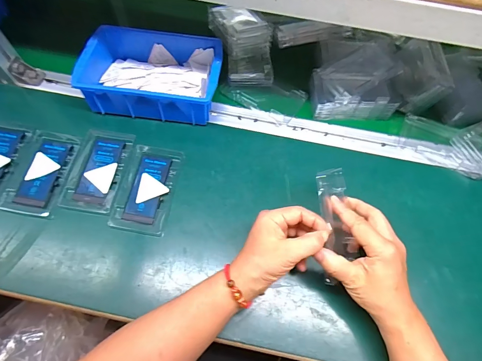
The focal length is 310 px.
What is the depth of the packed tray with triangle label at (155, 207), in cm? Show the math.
Edge pixels: (158, 148), (134, 232)
Physical span ≈ 12.4 cm
Span in pixels = √((158 − 134)² + (232 − 148)²) = 87 px
Distance = focal length × physical span ÷ span in pixels = 310 × 12.4 ÷ 87 = 44.2 cm
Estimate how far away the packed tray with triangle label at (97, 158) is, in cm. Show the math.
Edge pixels: (111, 132), (82, 211)
Physical span ≈ 12.2 cm
Span in pixels = √((111 − 82)² + (211 − 132)²) = 84 px
Distance = focal length × physical span ÷ span in pixels = 310 × 12.2 ÷ 84 = 45.0 cm
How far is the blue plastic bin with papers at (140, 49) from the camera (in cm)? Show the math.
Edge pixels: (74, 66), (217, 84)
Physical span ≈ 23.0 cm
Span in pixels = √((217 − 74)² + (84 − 66)²) = 144 px
Distance = focal length × physical span ÷ span in pixels = 310 × 23.0 ÷ 144 = 49.5 cm
